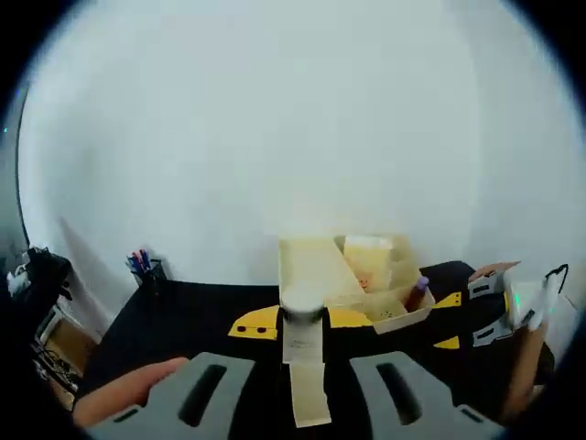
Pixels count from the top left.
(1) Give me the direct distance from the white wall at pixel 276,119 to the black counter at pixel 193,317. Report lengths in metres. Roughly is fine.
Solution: About 0.49 m, straight-line.
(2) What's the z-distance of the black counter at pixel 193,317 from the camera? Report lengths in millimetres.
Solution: It's 373 mm away.
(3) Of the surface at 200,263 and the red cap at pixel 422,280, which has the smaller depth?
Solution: The red cap at pixel 422,280 is in front.
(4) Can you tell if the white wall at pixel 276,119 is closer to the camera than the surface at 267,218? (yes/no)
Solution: Yes.
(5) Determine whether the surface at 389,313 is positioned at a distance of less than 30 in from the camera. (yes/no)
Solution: Yes.
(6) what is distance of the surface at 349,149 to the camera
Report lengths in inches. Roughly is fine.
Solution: Roughly 16 in from the viewpoint.
